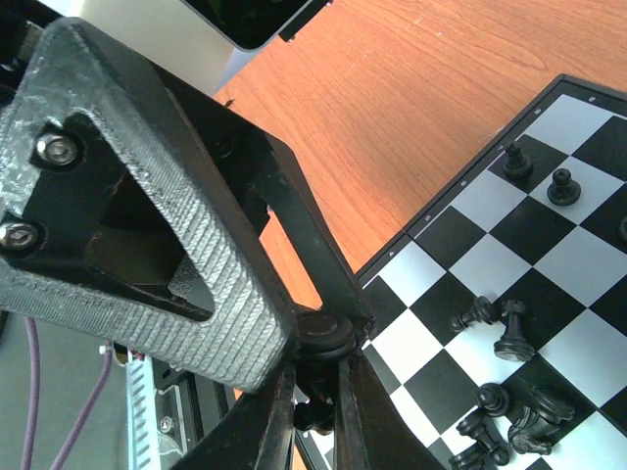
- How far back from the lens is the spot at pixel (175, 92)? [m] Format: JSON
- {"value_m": 0.107}
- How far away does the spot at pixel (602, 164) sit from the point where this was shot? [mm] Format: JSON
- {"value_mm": 206}
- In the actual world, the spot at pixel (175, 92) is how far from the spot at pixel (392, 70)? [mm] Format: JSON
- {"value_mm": 294}
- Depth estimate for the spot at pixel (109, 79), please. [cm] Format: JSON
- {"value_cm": 7.3}
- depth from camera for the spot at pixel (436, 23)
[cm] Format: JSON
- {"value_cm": 34.9}
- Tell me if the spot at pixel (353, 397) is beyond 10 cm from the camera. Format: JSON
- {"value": false}
